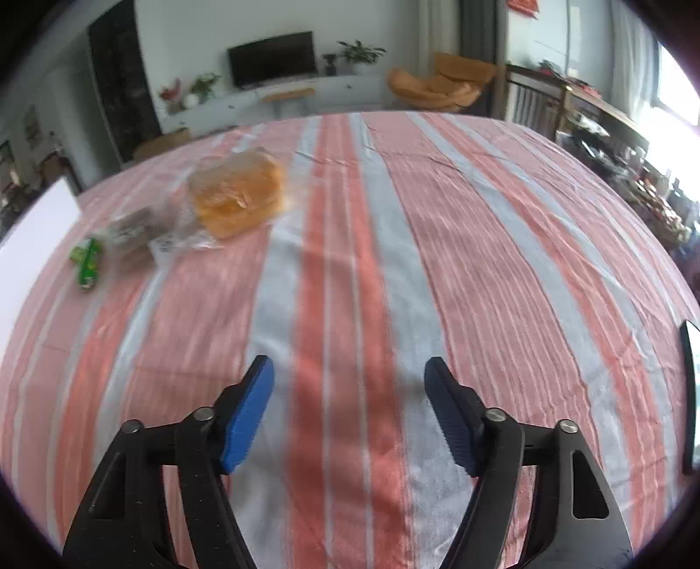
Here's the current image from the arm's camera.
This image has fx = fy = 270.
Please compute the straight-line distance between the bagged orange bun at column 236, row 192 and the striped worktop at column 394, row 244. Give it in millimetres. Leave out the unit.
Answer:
122
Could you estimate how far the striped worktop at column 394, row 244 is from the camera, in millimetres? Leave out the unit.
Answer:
193
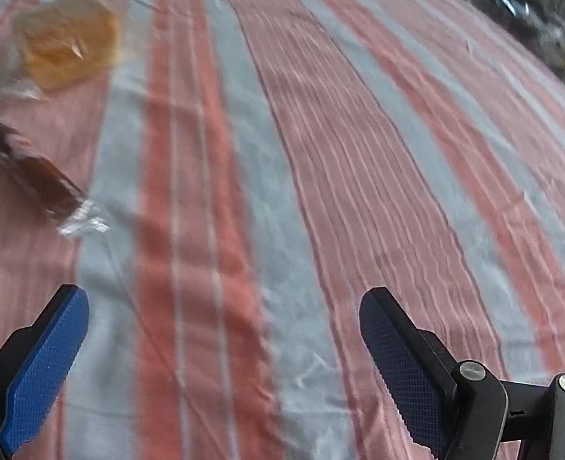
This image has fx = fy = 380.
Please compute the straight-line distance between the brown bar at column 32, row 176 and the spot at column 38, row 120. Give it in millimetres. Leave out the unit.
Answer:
75
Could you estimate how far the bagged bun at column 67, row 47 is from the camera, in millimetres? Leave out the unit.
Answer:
201
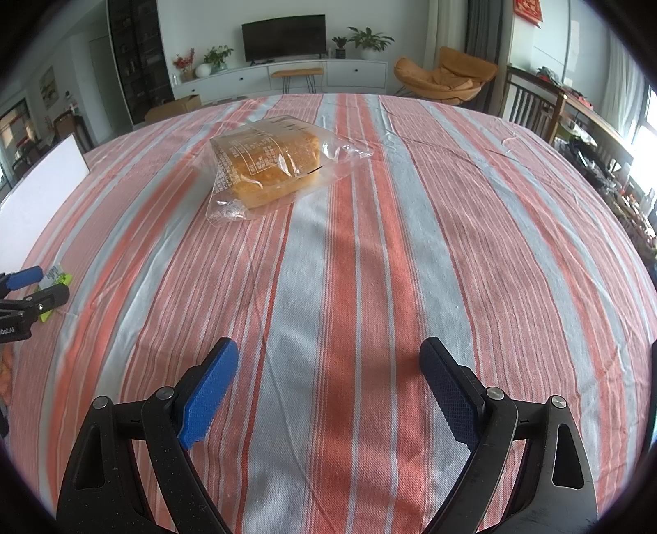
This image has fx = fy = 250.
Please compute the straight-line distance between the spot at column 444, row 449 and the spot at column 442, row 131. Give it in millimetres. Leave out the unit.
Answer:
385
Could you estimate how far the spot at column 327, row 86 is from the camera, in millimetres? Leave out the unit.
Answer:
2146
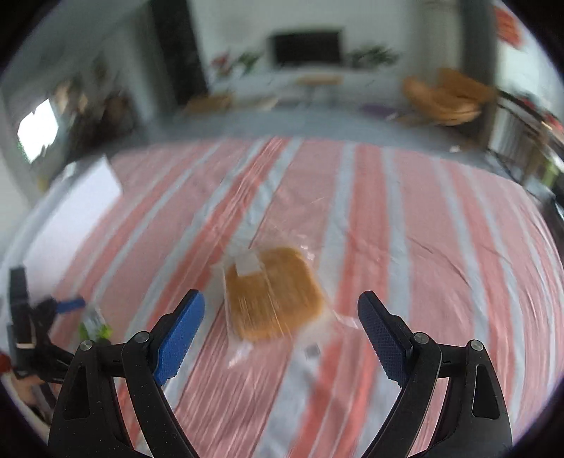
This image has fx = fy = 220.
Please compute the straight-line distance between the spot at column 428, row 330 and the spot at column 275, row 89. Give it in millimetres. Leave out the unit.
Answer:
2915
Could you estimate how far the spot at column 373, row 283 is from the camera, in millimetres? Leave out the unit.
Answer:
210
